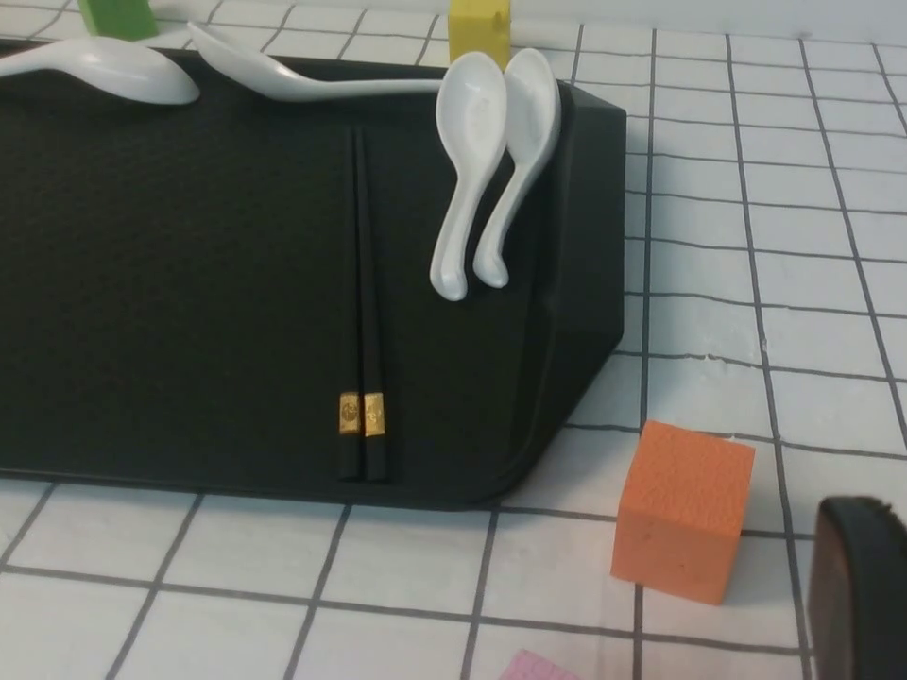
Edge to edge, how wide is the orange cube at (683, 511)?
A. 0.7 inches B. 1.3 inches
B
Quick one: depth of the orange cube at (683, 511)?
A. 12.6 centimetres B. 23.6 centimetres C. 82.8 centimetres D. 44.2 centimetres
B
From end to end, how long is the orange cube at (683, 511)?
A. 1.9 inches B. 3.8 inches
A
